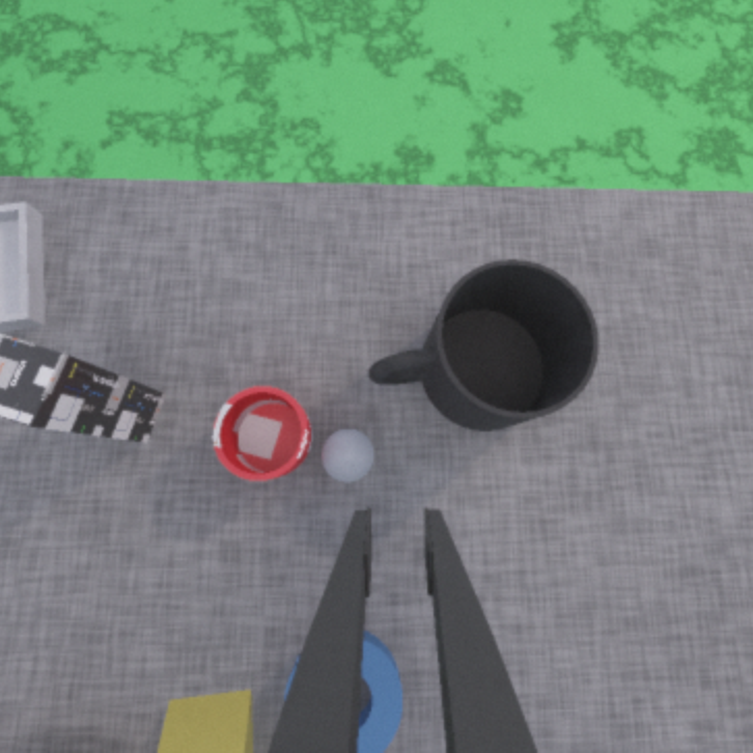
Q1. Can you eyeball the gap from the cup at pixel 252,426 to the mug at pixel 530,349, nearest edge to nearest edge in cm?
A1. approximately 4.3 cm

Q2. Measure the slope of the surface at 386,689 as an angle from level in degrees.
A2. approximately 1 deg

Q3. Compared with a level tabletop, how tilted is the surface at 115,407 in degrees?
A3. approximately 90 deg

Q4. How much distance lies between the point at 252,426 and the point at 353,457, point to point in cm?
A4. approximately 7.6 cm

